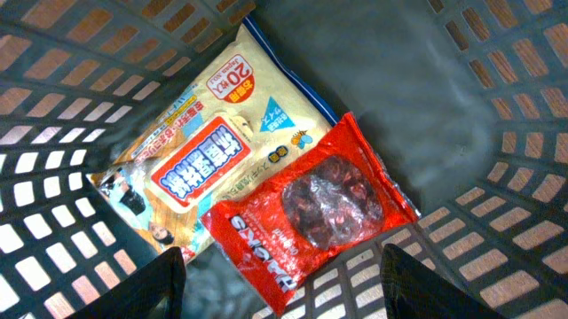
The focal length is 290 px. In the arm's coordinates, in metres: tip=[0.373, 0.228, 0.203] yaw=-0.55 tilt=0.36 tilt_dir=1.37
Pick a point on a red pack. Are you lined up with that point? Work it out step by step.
Red pack: pixel (330, 202)
Going straight down, the gripper lands at: (305, 178)
Error right in the picture: about 0.022 m
Error up in the picture: about -0.019 m
Picture right, in the arm's axes = (cos(yaw), sin(yaw)) = (cos(-0.55), sin(-0.55)) = (0.853, -0.523)
Picture up, in the arm's axes = (-sin(yaw), cos(yaw)) = (0.523, 0.853)
Move = error right * picture right + error up * picture up = 0.022 * (0.853, -0.523) + (-0.019) * (0.523, 0.853) = (0.009, -0.028) m
New position = tip + move = (0.373, 0.228) + (0.009, -0.028) = (0.382, 0.200) m
Length of the move = sqrt(0.009^2 + (-0.028)^2) = 0.029 m
Lined up (within 0.02 m)? 0.029 >= 0.02, so no
